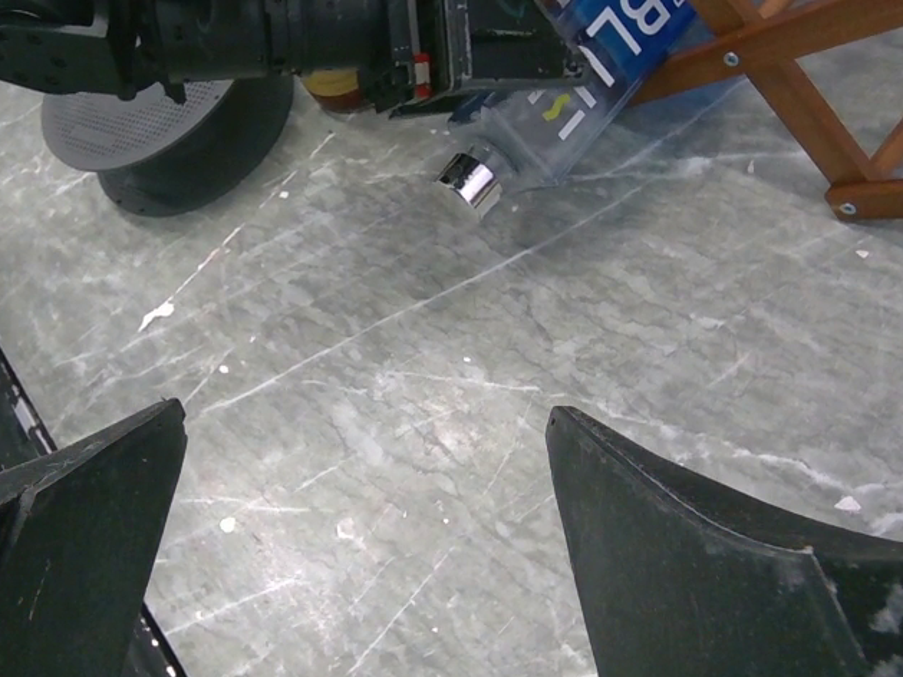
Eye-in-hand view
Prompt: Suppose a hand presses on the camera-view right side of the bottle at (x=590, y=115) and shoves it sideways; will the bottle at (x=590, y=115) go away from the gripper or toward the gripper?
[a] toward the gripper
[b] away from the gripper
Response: a

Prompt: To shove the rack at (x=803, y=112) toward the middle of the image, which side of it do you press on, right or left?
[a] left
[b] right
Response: b

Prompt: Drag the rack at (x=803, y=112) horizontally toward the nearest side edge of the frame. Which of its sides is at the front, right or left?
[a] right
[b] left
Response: a

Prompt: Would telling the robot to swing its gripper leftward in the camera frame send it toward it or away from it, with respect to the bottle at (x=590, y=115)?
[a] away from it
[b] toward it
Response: a

